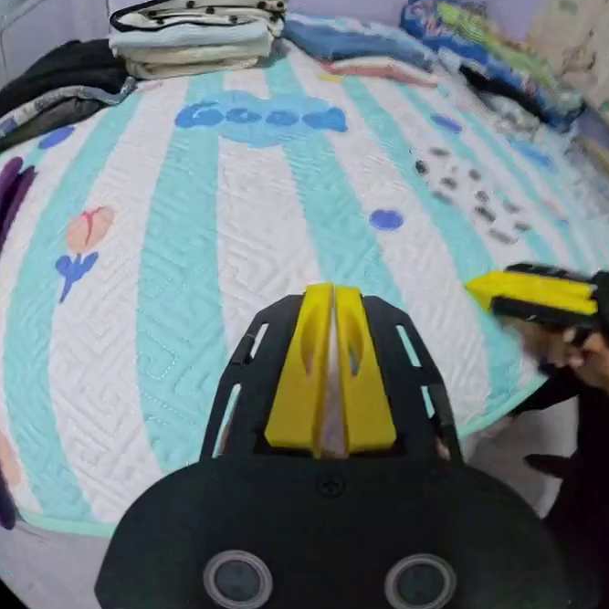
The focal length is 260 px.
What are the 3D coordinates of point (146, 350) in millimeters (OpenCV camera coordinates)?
(-118, 35, 172)

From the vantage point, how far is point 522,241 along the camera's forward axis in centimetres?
29.4

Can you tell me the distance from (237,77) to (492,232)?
0.548 meters

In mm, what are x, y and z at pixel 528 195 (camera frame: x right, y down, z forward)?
(447, -216, 360)

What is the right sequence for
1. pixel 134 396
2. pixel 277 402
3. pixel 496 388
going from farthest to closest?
pixel 496 388 → pixel 134 396 → pixel 277 402

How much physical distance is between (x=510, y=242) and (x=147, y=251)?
0.450 metres

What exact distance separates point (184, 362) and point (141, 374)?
0.034m

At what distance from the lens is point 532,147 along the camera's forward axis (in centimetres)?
50.1

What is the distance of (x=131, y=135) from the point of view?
275 mm

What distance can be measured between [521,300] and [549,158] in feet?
2.695

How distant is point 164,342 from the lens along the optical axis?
0.586ft

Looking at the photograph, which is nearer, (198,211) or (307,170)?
(198,211)

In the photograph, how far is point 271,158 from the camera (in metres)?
0.286

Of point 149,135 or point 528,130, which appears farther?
point 528,130

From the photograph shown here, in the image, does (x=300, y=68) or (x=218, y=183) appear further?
(x=300, y=68)

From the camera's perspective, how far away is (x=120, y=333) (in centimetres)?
17.2

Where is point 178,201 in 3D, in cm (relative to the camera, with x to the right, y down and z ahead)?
(-13.2, -10.2, 23.5)

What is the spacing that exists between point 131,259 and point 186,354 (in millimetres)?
103

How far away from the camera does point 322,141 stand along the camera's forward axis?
0.316 m

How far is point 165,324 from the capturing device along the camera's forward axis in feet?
0.607

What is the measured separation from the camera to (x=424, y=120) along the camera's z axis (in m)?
0.406

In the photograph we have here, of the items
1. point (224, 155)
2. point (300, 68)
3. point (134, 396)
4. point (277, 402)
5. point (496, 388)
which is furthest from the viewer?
point (300, 68)

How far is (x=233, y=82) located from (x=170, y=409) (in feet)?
1.759
